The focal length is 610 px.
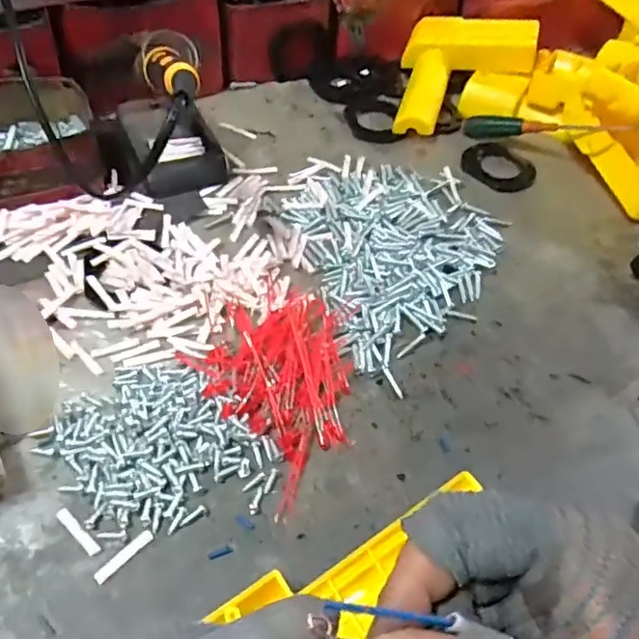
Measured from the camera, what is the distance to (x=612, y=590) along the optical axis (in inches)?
6.17

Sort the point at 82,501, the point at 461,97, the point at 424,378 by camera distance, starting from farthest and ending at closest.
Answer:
1. the point at 461,97
2. the point at 424,378
3. the point at 82,501

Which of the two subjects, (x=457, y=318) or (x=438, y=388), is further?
(x=457, y=318)

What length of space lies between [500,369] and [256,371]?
143mm

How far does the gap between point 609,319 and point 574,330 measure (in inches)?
1.08

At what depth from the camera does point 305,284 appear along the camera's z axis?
1.268ft

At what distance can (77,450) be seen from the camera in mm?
298

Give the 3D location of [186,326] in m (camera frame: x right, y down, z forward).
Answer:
(-0.078, 0.004, 0.356)

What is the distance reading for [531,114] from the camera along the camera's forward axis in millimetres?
522

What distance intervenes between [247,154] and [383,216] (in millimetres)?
123

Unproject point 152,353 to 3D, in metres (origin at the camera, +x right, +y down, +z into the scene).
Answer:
(-0.095, 0.019, 0.343)

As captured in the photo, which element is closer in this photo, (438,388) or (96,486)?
(96,486)

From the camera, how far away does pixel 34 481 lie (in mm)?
292

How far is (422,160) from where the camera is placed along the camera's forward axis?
48.6cm

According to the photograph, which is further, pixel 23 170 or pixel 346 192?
pixel 346 192

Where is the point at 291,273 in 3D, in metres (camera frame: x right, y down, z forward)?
(-0.018, -0.030, 0.392)

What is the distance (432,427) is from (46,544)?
19.7cm

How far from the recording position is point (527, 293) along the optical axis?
15.68 inches

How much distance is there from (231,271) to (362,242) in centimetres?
9.2

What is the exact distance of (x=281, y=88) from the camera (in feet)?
1.77

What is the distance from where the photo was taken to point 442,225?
433 mm

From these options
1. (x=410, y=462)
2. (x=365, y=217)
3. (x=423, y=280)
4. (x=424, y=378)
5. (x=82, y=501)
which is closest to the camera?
(x=82, y=501)

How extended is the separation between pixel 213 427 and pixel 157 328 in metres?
0.08
